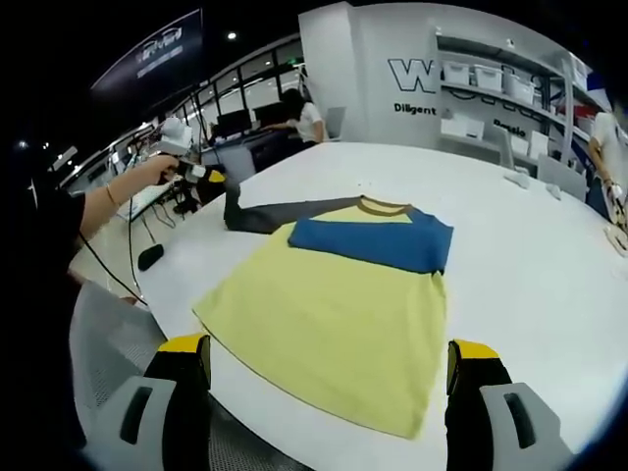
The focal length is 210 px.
Determine whether the spot at pixel (369,84) or the brown collar seen at (385,207) is closer to the camera. Answer in a sentence.

Looking at the spot at pixel (369,84) and the brown collar seen at (385,207), what sits nearer the lens is the brown collar seen at (385,207).

Estimate depth: the yellow T-shirt seen at (334,314). (Unit: m) Answer in a sentence.

The camera depth at the yellow T-shirt seen at (334,314) is 0.266 m.

Range to the spot at pixel (397,199) in m? Answer in a sentence.

From the viewpoint of this photo, the spot at pixel (397,199) is 0.491 m away.

Estimate the camera's range to the spot at pixel (439,122). (Unit: m) Answer in a sentence.

The range from the camera to the spot at pixel (439,122) is 1.483 m.

Which has the larger distance to the camera, the spot at pixel (237,340) or the spot at pixel (360,123)? Answer in a sentence.

Of the pair the spot at pixel (237,340) and the spot at pixel (360,123), the one farther out is the spot at pixel (360,123).

Need depth of the spot at pixel (374,120) from the camera. (Unit: m) Answer in a sentence.

From where the picture was taken, the spot at pixel (374,120) is about 2.287 m away.

